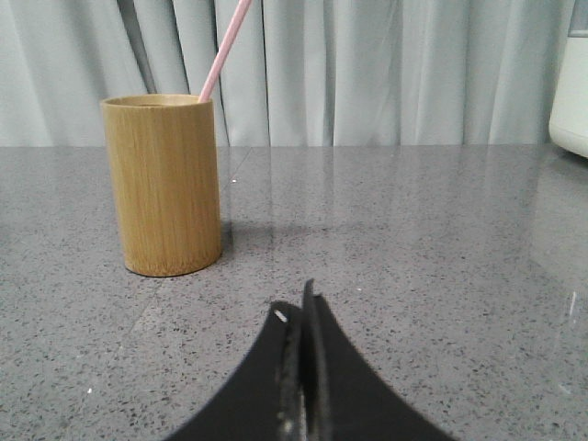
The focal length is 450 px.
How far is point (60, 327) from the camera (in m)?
0.29
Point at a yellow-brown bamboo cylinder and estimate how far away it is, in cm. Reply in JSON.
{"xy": [163, 184], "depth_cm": 32.5}
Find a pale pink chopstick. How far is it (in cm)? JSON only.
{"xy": [225, 50], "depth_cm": 33.0}
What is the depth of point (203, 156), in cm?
33.4
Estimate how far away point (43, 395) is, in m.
0.24
